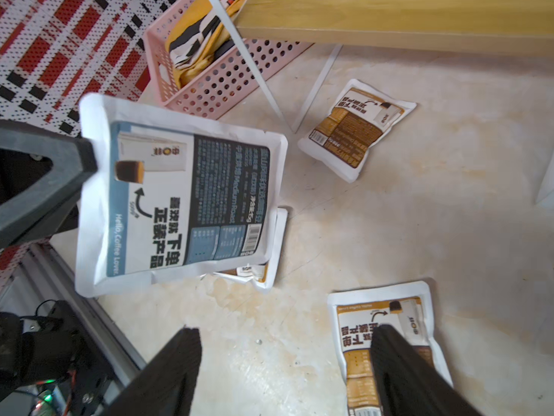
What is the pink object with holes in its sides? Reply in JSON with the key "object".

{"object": "basket"}

Work out how far the point at (545, 24) is from the camera's viewpoint. A rough figure will do. Answer in a sentence.

It's about 12 centimeters away.

is the camera less than 53 centimeters away from the point near (467, 254)

yep

I want to know how far the brown pouch near (385, 312) is from the camera. A rough figure will do. Answer in a sentence.

The camera is 24 centimeters from the brown pouch near (385, 312).

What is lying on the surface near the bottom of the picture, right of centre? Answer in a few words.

a brown and white pouch

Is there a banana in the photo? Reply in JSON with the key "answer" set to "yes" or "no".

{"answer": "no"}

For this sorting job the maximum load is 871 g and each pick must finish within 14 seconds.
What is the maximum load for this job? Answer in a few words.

871 g

What's the distance to the point at (404, 344) from the camera position? A rough figure will do. Tell me briefly.

Maybe 8 centimeters.

